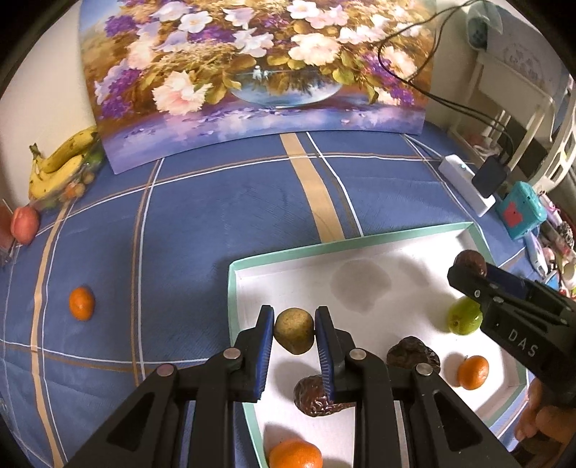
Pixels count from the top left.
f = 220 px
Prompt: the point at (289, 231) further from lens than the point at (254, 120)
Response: Nope

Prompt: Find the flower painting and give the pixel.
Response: (252, 72)

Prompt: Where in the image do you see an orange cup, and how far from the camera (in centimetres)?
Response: I don't see the orange cup anywhere in the frame.

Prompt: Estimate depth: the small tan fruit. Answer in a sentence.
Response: It's 10.8 cm away.

